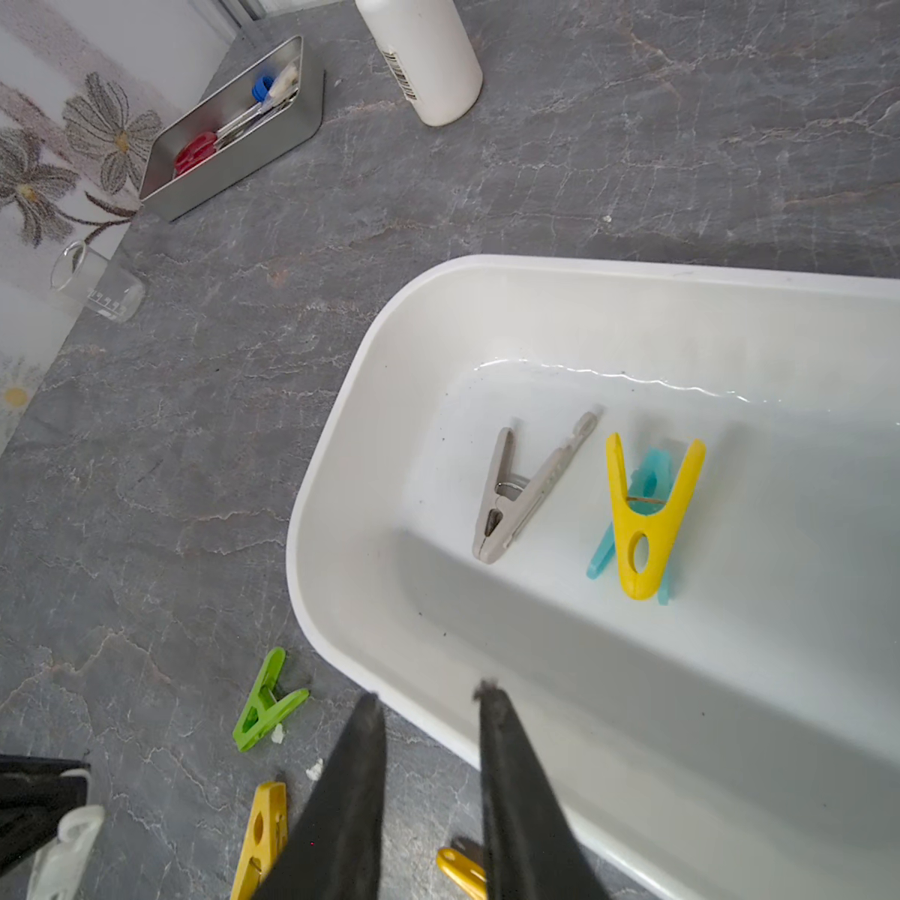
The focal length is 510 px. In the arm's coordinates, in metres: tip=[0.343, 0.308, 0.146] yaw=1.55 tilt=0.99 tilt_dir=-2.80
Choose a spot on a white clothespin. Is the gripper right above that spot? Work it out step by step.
White clothespin: at (73, 843)
Where the gripper would land: (582, 708)
Offset right in the image ≈ -0.178 m
Offset up in the image ≈ -0.045 m
Image right, in the arm's axes = (cos(yaw), sin(yaw)) = (cos(1.55), sin(1.55)) = (0.021, 1.000)
Image up, in the arm's axes = (-sin(yaw), cos(yaw)) = (-1.000, 0.021)
Move = offset right × image right + offset up × image up = -0.178 × (0.021, 1.000) + (-0.045) × (-1.000, 0.021) = (0.041, -0.179) m
Goal = tip + move = (0.343, 0.308) + (0.041, -0.179) = (0.384, 0.129) m
Distance to move = √(0.041² + (-0.179)²) = 0.184 m
Lined up (within 0.02 m)? 0.184 ≥ 0.02, so no
